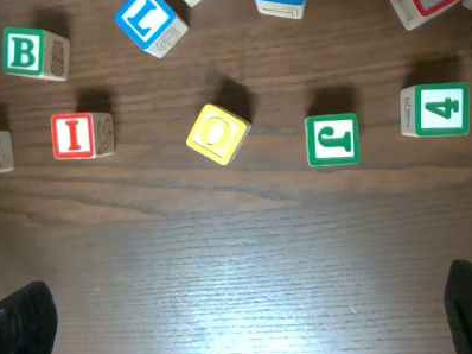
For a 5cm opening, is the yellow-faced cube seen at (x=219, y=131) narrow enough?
Yes.

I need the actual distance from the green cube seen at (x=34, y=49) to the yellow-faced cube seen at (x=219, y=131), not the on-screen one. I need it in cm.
13.4cm.

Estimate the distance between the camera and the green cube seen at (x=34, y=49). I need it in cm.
25.0cm.

